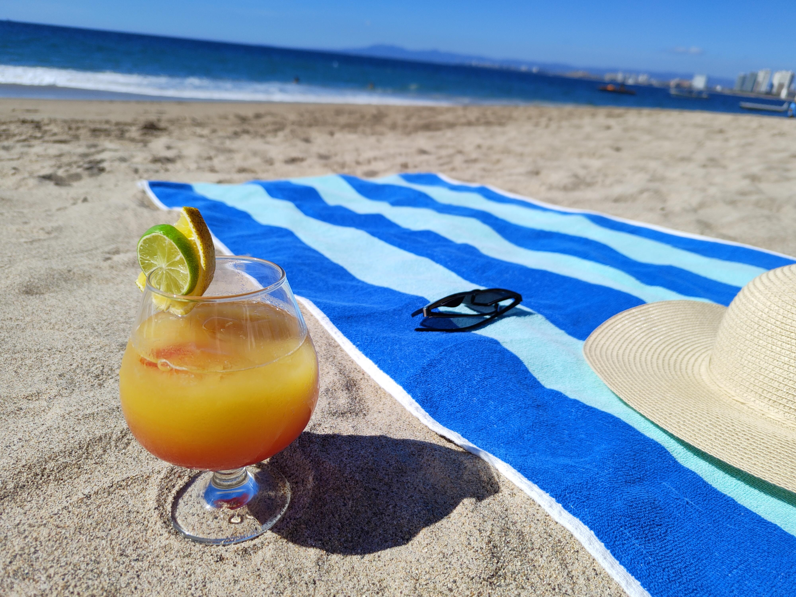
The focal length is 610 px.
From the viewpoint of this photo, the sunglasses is 0.555 m away.
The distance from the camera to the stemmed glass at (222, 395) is 0.309 m.
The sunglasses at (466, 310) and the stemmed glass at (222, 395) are 0.291 m apart.
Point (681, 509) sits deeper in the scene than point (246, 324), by 0.056 m.
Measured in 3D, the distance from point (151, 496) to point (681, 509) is 0.317 m.
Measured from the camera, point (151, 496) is 0.365 m away.
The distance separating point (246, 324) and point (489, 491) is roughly 0.188 m.
